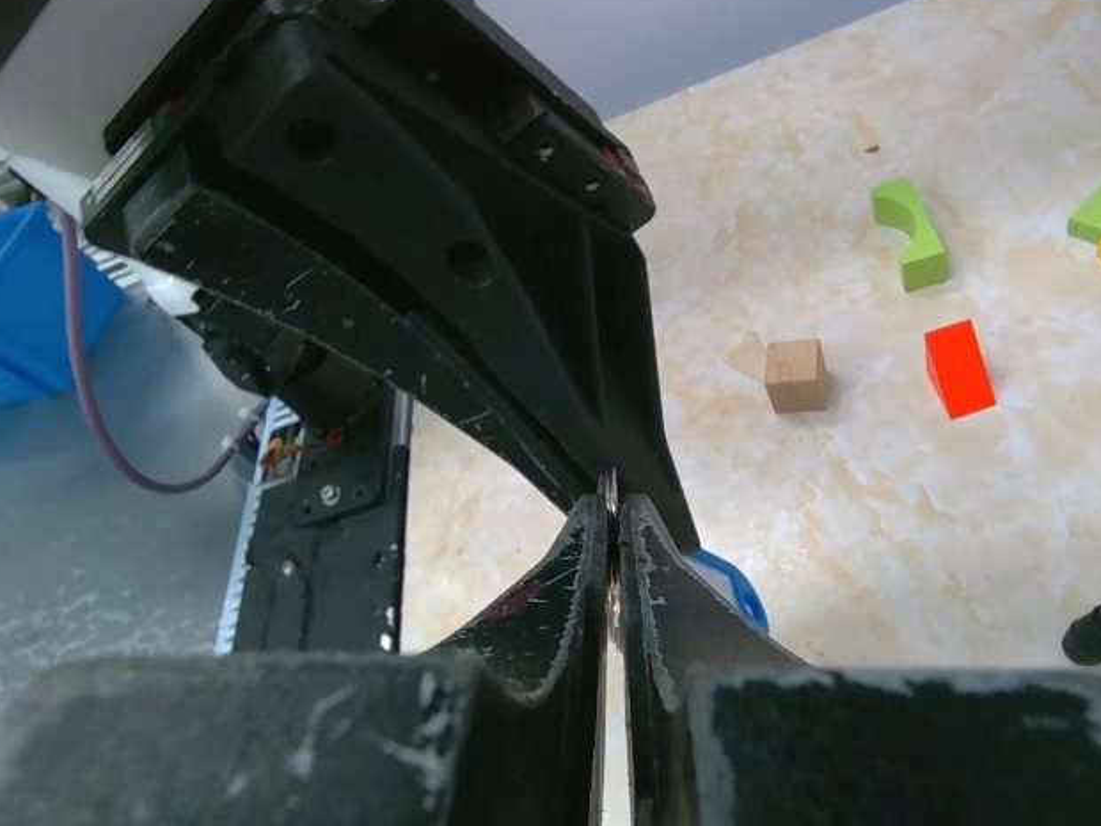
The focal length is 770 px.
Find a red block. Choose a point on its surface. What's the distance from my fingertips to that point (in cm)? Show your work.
Where the fingertips would meet: at (619, 511), depth ~ 14.9 cm
Red block: at (956, 363), depth ~ 40.7 cm
Ahead = object depth - fingertip depth = 40.7 - 14.9 = 25.8 cm
Right of the fingertips ~ 17.2 cm
Down from the fingertips ~ -4.3 cm
Total distance = sqrt(ahead**2 + right**2 + down**2) = sqrt(25.8**2 + 17.2**2 + (-4.3)**2) = 31.3 cm
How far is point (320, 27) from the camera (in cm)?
11.5
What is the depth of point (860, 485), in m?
0.408
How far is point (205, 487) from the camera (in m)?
0.579
